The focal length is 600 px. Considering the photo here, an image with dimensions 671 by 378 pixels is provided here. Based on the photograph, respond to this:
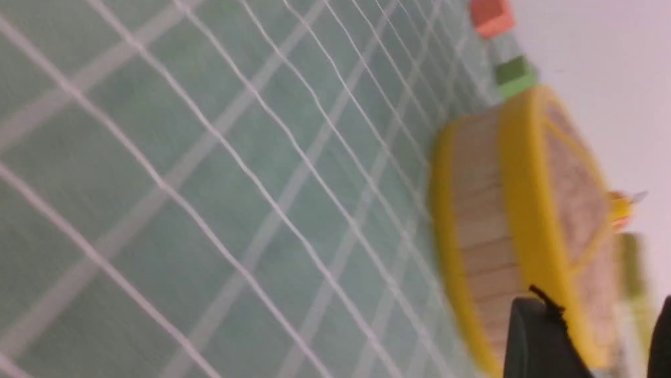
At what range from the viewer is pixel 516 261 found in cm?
35.8

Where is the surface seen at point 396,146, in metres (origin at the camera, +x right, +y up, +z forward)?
(0.039, 0.027, 0.381)

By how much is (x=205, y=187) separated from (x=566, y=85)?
0.578 meters

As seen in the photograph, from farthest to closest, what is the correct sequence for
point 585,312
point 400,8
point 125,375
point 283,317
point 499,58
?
point 499,58 → point 400,8 → point 585,312 → point 283,317 → point 125,375

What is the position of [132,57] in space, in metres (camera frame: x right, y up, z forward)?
(-0.071, 0.047, 0.217)

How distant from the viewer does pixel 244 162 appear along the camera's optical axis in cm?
24.8

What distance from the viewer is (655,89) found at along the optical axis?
0.660 meters

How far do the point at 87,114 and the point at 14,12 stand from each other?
0.036 metres

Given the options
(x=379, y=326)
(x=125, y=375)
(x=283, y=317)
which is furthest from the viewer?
(x=379, y=326)

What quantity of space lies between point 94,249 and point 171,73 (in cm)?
8.1

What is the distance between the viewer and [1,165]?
16.3cm

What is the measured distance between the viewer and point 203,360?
0.655 ft

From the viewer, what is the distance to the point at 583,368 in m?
0.084

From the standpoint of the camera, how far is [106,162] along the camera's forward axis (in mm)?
191

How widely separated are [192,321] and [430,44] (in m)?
0.367

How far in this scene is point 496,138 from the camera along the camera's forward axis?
39.3 cm

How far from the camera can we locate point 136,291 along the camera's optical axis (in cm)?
18.5

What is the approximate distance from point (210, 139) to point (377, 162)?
0.451ft

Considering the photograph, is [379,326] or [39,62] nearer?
[39,62]

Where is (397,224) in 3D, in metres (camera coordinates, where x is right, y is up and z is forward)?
(0.037, -0.021, 0.351)

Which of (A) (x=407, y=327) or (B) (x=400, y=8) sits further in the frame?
(B) (x=400, y=8)

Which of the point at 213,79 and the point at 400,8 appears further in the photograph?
the point at 400,8

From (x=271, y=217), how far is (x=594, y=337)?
0.771 ft
